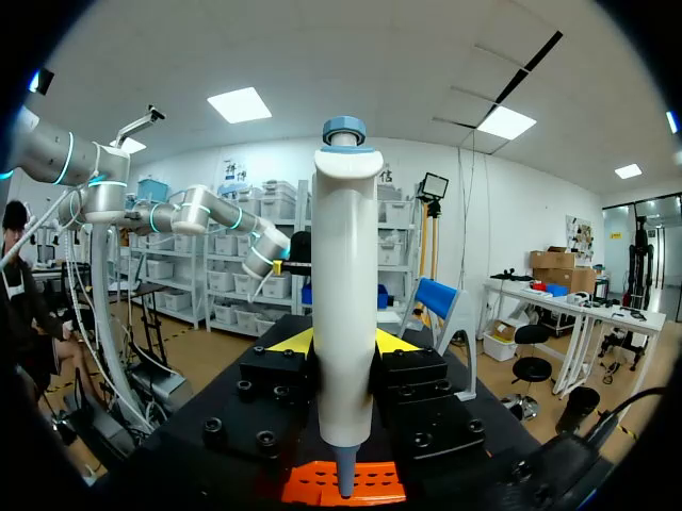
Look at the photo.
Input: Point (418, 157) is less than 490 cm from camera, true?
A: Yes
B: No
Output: A
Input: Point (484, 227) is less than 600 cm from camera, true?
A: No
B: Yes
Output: B
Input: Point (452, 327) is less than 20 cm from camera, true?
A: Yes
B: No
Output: B
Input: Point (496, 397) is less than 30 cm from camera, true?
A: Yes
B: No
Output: B
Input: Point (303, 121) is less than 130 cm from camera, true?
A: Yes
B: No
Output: B
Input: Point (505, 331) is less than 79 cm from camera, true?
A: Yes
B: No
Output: B
